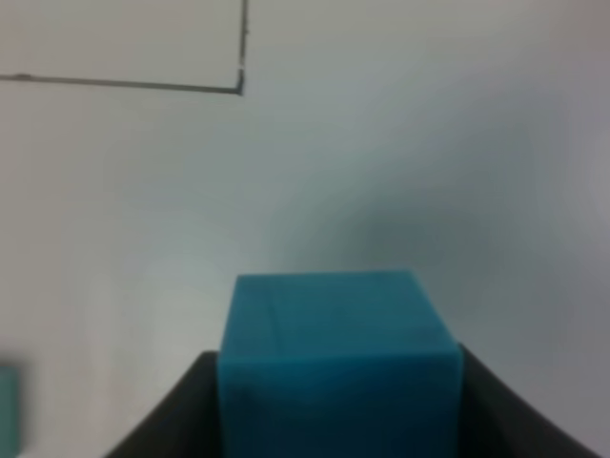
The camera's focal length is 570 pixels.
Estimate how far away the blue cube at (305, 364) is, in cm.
10.1
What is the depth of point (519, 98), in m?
0.240
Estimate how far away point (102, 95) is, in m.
0.248
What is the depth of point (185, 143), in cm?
24.6
